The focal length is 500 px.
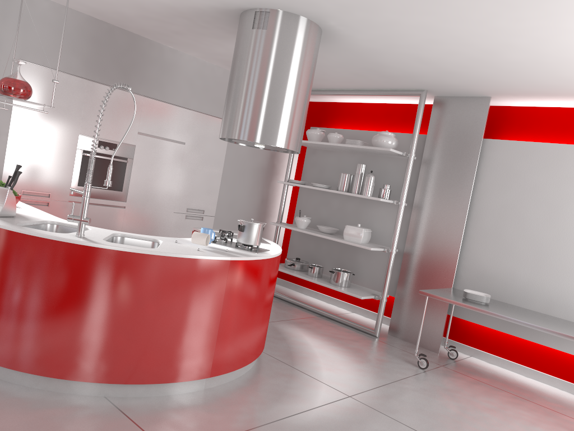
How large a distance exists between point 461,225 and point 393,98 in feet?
5.68

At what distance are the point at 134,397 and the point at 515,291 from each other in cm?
349

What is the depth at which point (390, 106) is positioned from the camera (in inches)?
238

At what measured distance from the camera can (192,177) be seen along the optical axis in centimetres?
573

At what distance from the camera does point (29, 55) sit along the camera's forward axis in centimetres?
428

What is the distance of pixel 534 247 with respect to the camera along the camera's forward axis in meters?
4.55

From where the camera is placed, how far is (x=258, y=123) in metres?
3.58

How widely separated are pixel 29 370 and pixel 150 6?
284 centimetres

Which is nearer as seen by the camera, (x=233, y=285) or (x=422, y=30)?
(x=233, y=285)

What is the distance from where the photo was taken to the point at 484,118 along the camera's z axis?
4.89m

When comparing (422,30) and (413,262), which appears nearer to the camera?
(422,30)

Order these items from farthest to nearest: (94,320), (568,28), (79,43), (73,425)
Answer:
(79,43) > (568,28) > (94,320) > (73,425)

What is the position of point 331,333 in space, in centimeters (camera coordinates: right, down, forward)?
(45, 119, 505)

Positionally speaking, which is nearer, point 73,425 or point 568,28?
point 73,425

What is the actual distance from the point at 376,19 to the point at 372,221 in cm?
276

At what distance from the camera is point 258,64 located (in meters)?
3.57

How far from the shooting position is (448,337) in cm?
492

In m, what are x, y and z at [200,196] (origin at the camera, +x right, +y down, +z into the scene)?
(-1.02, -0.22, 5.86)

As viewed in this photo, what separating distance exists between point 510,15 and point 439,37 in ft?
2.07

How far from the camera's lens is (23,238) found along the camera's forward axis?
275 cm

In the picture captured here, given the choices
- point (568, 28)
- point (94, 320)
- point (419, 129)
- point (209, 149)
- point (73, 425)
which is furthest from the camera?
point (209, 149)

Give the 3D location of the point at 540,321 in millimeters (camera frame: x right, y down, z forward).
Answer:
(2027, 849, 3972)

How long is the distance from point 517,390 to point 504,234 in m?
1.40
